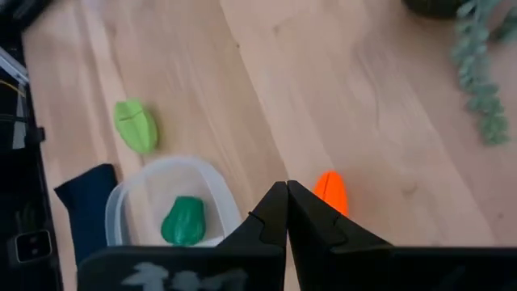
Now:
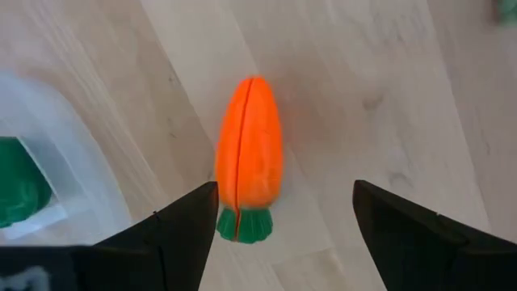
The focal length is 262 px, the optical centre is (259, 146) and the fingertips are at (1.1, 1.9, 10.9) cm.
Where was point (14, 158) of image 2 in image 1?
[198, 209]
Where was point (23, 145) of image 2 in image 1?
[203, 202]
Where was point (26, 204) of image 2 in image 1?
[197, 234]
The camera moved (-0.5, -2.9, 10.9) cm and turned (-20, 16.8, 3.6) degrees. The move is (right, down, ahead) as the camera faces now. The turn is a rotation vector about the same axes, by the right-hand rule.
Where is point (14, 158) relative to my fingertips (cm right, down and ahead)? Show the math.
In image 1: (198, 209)
Lens distortion: small
With the camera's turn undone = (198, 209) rotated by (20, -16.8, -3.6) degrees = (112, 124)
Shift in x = 112 - 14 = 98 px
Pixels from centre = 112 - 259 = -147 px
Depth = (focal length · move right - pixels from centre · move ahead) / shift = (262 · (-0.5) - (-147) · 10.9) / 98 = (-131 - (-1602.3)) / 98 = 1471.3 / 98 = 15.0 cm
Right of the camera ≈ -14.2 cm
Down from the camera ≈ 0.7 cm
Offset = (right, down, depth) - fingertips = (-14.2, 0.7, 15.0) - (1.1, 1.9, 10.9) = (-15.3, -1.2, 4.1) cm
Between the fingers? no
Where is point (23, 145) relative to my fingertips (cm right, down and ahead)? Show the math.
In image 1: (203, 202)
Lens distortion: small
With the camera's turn undone = (203, 202) rotated by (20, -16.8, -3.6) degrees = (117, 116)
Shift in x = 117 - 23 = 94 px
Pixels from centre = 117 - 259 = -142 px
Depth = (focal length · move right - pixels from centre · move ahead) / shift = (262 · (-0.5) - (-142) · 10.9) / 94 = (-131 - (-1547.8)) / 94 = 1416.8 / 94 = 15.1 cm
Right of the camera ≈ -13.8 cm
Down from the camera ≈ 0.0 cm
Offset = (right, down, depth) - fingertips = (-13.8, 0.0, 15.1) - (1.1, 1.9, 10.9) = (-14.9, -1.9, 4.2) cm
Between the fingers? no
